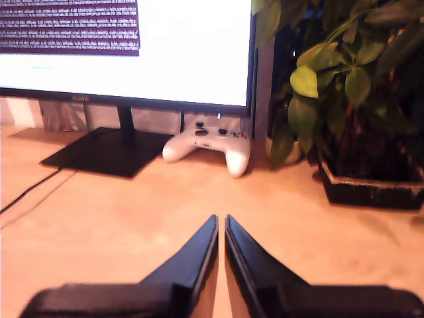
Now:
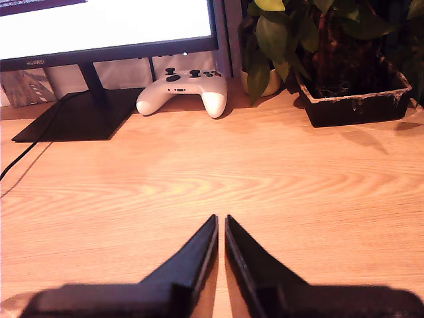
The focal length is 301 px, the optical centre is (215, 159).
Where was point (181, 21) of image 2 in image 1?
[221, 88]
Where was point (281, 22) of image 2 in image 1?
[313, 104]
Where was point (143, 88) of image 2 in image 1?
[171, 135]
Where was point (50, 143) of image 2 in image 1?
[74, 173]
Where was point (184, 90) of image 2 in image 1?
[210, 146]
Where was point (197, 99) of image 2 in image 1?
[220, 155]
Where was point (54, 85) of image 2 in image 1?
[89, 117]
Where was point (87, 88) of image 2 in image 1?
[119, 126]
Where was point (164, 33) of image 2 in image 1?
[204, 96]
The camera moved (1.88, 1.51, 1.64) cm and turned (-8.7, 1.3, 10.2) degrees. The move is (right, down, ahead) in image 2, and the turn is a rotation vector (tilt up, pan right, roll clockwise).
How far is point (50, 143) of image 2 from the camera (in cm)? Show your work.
Match in image 1: (74, 173)
Lens distortion: small
With the camera's turn undone = (74, 173) rotated by (8.7, -1.3, -10.2) degrees = (67, 153)
Parallax in x = 67 - 50 = 17 px
Pixels from centre = 67 - 215 = -148 px
Depth = (focal length * move right - pixels from centre * move ahead) / parallax = (301 * 1.88 - (-148) * 1.64) / 17 = (565.88 - (-242.72)) / 17 = 808.6 / 17 = 47.6 cm
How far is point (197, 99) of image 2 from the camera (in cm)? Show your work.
Match in image 1: (220, 155)
Lens distortion: small
With the camera's turn undone = (220, 155) rotated by (8.7, -1.3, -10.2) degrees = (208, 109)
Parallax in x = 208 - 197 = 11 px
Pixels from centre = 208 - 215 = -7 px
Depth = (focal length * move right - pixels from centre * move ahead) / parallax = (301 * 1.88 - (-7) * 1.64) / 11 = (565.88 - (-11.48)) / 11 = 577.36 / 11 = 52.5 cm
